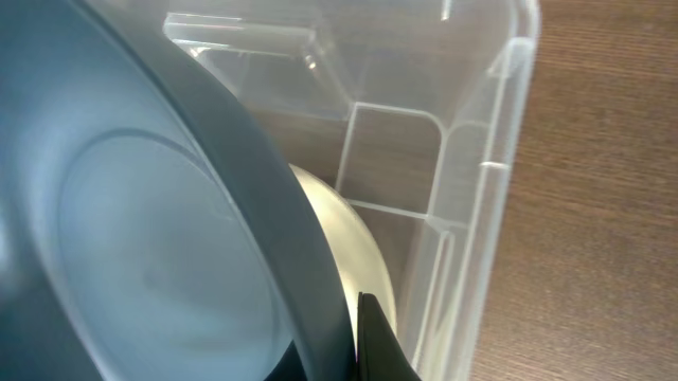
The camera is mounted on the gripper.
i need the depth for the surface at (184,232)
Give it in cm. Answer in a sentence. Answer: From the lens, the surface at (184,232) is about 12.2cm away.
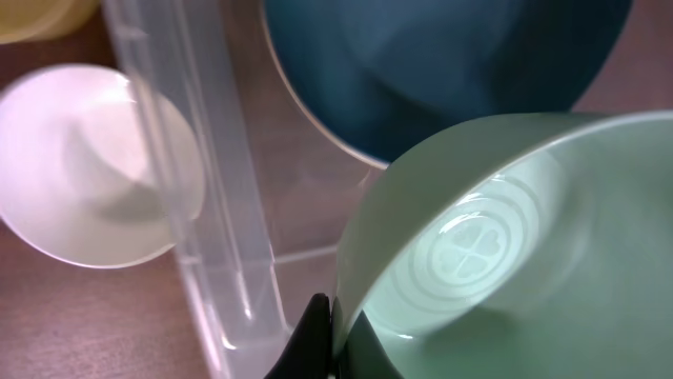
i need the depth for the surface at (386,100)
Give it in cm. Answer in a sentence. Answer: From the lens, the surface at (386,100) is about 23.5cm away.
